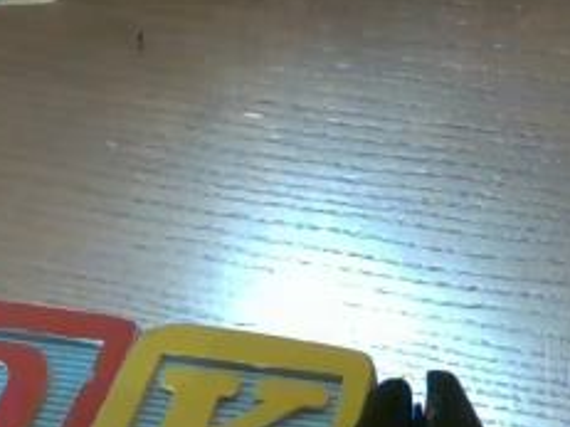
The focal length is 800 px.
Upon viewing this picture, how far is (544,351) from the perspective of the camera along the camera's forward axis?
0.728 feet

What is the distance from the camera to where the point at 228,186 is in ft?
0.769

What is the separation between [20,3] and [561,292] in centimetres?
16.4

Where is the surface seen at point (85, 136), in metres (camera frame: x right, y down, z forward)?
(-0.057, -0.023, 0.243)

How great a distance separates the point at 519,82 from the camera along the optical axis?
0.203 m

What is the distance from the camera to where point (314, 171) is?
22.6 cm

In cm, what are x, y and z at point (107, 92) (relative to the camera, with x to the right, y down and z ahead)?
(-5.0, -3.5, 23.7)

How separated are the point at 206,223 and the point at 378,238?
0.167 feet

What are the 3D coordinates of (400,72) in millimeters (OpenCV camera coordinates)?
(31, -38, 212)

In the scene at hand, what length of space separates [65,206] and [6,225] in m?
0.021

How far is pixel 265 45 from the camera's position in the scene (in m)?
0.220

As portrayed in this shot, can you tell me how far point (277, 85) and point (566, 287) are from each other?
0.320 ft

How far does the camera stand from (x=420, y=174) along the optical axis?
0.715ft

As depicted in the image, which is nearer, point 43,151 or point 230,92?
point 230,92

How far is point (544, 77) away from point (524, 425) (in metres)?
0.101

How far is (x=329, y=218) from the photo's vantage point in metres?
0.229

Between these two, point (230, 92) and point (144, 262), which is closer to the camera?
point (230, 92)

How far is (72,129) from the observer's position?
24.3 centimetres

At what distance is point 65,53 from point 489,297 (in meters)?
0.140

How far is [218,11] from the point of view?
0.725 ft
